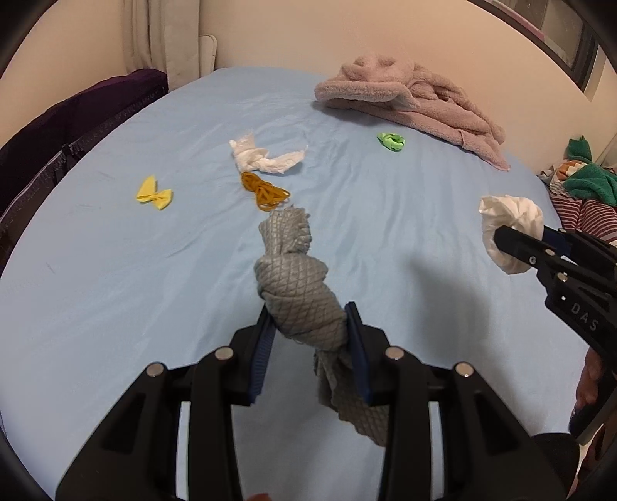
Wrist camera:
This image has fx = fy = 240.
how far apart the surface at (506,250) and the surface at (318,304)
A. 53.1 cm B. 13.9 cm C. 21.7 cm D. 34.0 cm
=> B
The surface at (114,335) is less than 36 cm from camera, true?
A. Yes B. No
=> A
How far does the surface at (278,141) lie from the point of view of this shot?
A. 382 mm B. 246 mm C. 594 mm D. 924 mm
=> A
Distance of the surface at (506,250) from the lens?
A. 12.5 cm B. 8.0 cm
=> A
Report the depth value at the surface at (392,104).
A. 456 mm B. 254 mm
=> A
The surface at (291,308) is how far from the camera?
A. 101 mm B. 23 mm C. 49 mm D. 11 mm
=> A
